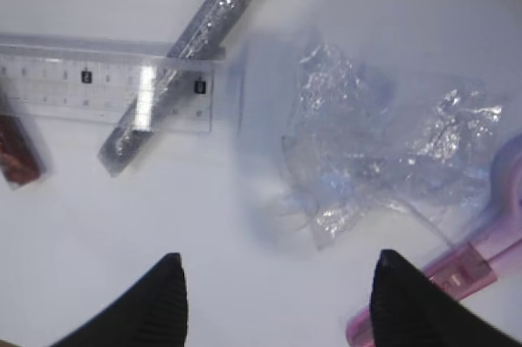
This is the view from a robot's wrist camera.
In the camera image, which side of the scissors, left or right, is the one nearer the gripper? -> Left.
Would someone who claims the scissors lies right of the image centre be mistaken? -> No.
